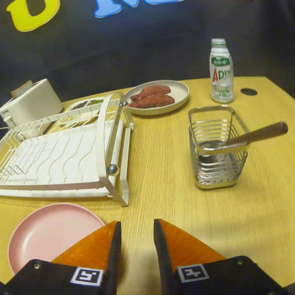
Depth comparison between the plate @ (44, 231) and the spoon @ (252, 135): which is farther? Looks like the plate.
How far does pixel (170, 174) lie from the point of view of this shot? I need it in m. Depth: 0.294 m.
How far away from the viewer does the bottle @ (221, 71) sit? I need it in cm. That's 37.1 cm.
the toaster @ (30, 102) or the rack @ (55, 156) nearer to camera The rack is closer.
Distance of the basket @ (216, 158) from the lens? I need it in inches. Depth: 10.2 in.
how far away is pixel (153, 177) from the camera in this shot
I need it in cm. 29.6 cm or so.
